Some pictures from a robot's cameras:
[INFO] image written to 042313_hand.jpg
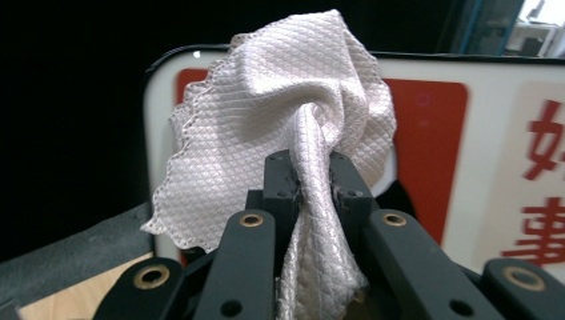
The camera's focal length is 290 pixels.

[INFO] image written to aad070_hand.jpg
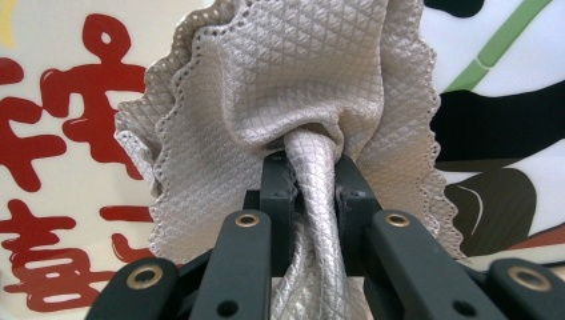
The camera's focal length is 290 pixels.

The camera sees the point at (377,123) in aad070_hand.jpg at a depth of 10 cm.
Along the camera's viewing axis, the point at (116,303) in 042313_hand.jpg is 5 cm out.
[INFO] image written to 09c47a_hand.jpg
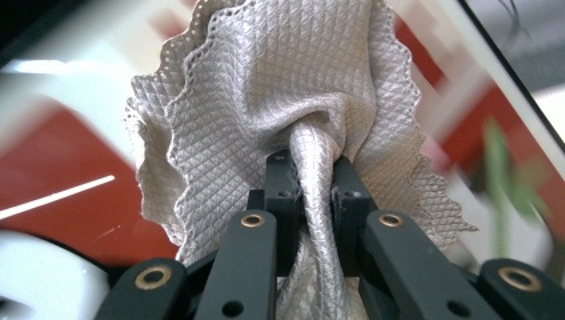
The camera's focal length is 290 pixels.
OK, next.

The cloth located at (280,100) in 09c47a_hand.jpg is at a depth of 9 cm.
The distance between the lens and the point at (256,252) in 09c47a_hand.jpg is 6 cm.
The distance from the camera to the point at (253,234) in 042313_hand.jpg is 7 cm.
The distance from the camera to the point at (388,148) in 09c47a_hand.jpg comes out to 10 cm.
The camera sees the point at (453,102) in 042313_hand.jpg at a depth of 14 cm.
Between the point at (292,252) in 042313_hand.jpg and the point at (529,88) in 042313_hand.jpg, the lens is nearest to the point at (292,252) in 042313_hand.jpg.
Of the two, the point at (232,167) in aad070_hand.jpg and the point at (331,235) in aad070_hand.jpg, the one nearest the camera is the point at (331,235) in aad070_hand.jpg.
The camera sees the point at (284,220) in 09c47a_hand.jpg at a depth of 8 cm.
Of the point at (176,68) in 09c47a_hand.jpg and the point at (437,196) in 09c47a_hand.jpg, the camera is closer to the point at (176,68) in 09c47a_hand.jpg.
